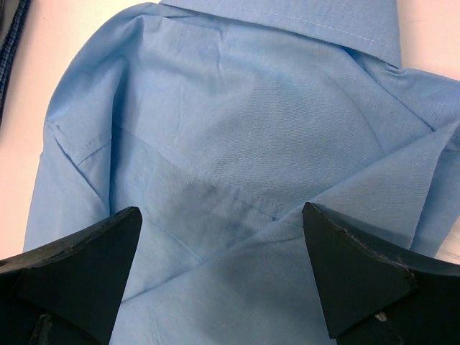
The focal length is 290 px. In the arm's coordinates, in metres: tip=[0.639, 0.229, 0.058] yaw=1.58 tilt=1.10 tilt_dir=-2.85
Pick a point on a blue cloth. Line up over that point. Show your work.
Blue cloth: at (218, 115)
Where the gripper would land: (239, 211)
Gap right in the picture ≈ -0.011 m
Gap up in the picture ≈ 0.059 m
Picture right, in the arm's axes = (cos(yaw), sin(yaw)) = (cos(1.58), sin(1.58)) = (-0.009, 1.000)
Picture up, in the arm's axes = (-sin(yaw), cos(yaw)) = (-1.000, -0.009)
Move = gap right × picture right + gap up × picture up = -0.011 × (-0.009, 1.000) + 0.059 × (-1.000, -0.009) = (-0.059, -0.012) m
Target = tip + move = (0.639, 0.229) + (-0.059, -0.012) = (0.580, 0.217) m
Distance to move = √((-0.059)² + (-0.012)²) = 0.060 m
Already lined up (within 0.02 m)? 0.060 ≥ 0.02, so no
